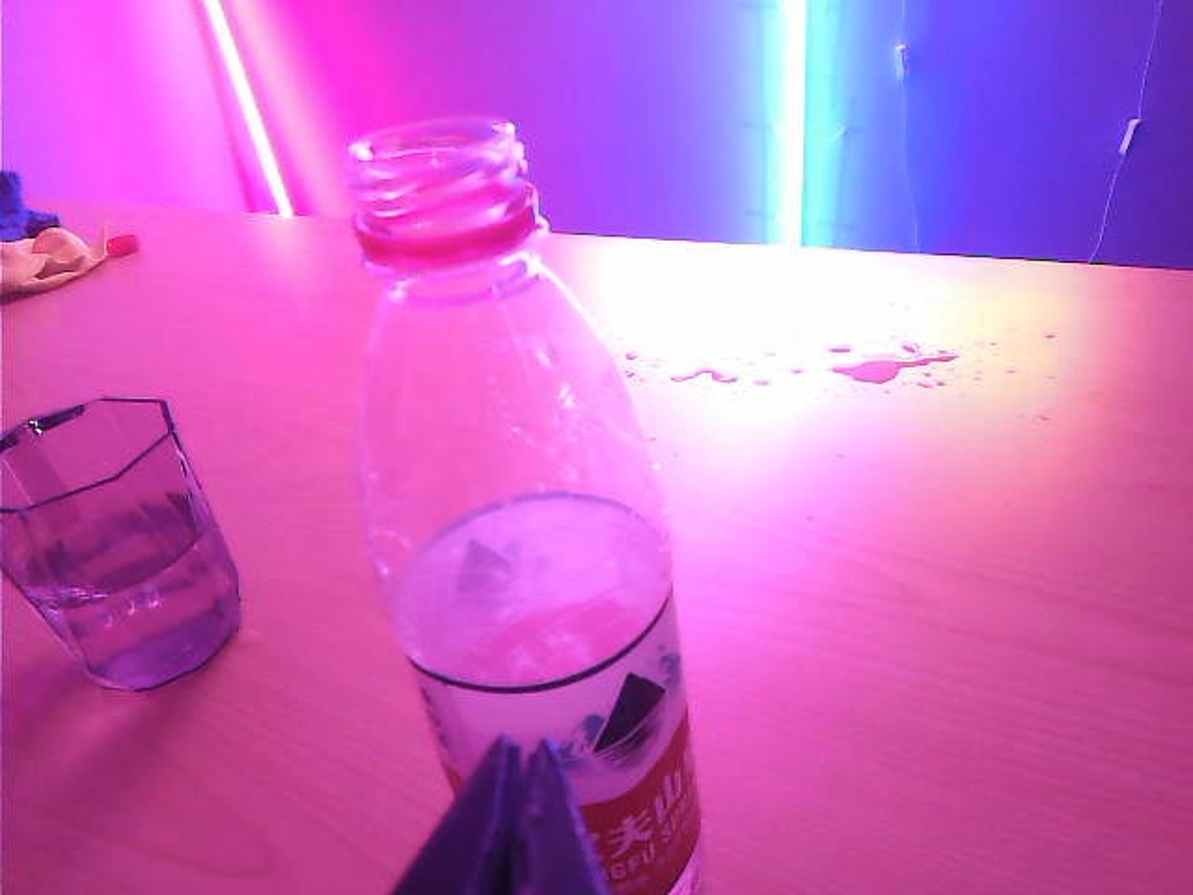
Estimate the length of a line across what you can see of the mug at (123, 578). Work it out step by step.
Actual size ≈ 12.2 cm
Edges: (52, 413), (168, 682)
Size in the image = √((168 - 52)² + (682 - 413)²) = 293 px
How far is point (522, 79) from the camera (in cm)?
199.2
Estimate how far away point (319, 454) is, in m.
0.50
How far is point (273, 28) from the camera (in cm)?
224.4
